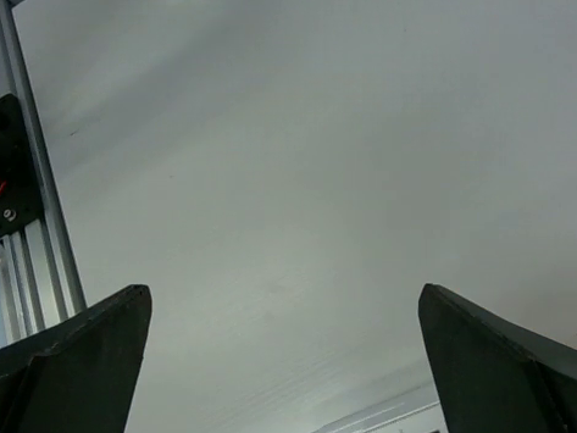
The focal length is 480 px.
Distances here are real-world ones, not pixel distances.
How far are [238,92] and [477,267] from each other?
31.1 centimetres

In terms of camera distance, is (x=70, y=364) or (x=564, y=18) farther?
(x=564, y=18)

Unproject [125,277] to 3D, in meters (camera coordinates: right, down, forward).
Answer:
(-0.169, 0.063, 0.492)

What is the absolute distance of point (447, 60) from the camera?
0.471 meters

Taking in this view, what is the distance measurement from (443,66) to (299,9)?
183mm

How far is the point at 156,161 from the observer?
20.96 inches

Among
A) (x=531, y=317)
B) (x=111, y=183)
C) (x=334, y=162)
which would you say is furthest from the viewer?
(x=111, y=183)

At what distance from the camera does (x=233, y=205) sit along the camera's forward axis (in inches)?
19.04

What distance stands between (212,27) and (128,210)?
24.2cm

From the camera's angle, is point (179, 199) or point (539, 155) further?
point (179, 199)

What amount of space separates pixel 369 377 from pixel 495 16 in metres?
0.367

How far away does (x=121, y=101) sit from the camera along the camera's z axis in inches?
22.88

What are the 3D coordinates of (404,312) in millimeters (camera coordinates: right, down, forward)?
(97, 81, 399)

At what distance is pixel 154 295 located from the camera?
0.474 m

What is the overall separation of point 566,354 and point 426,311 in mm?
56

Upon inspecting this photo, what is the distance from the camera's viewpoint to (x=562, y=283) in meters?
0.371

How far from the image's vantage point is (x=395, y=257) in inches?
16.42

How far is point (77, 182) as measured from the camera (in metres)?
0.557

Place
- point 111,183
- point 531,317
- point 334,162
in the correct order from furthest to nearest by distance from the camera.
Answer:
1. point 111,183
2. point 334,162
3. point 531,317

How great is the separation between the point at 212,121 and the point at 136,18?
0.700ft

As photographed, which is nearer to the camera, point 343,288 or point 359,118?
point 343,288

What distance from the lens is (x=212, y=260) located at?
18.45 inches

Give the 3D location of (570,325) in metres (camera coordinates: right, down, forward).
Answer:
(0.216, 0.083, 0.359)
